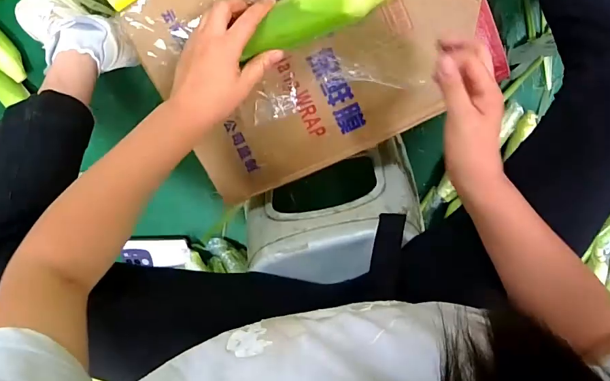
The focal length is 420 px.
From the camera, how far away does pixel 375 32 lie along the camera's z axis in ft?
1.535

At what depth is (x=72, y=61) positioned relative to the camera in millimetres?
534

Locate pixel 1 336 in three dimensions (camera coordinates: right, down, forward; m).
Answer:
(-0.184, 0.107, 0.207)

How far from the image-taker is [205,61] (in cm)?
41.0

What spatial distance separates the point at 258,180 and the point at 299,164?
0.059 meters

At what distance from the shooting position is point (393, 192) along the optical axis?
56.1 centimetres

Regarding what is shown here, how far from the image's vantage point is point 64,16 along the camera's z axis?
1.769 feet

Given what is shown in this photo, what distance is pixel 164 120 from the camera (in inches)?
15.74

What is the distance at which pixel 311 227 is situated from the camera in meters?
0.528

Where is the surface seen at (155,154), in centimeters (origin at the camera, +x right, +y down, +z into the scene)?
(-14.5, -3.4, 39.0)

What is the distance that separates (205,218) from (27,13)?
0.524 m

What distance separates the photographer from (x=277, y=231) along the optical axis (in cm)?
54.6

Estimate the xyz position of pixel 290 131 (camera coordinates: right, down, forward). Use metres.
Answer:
(-0.019, -0.074, 0.527)

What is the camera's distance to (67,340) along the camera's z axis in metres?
0.269
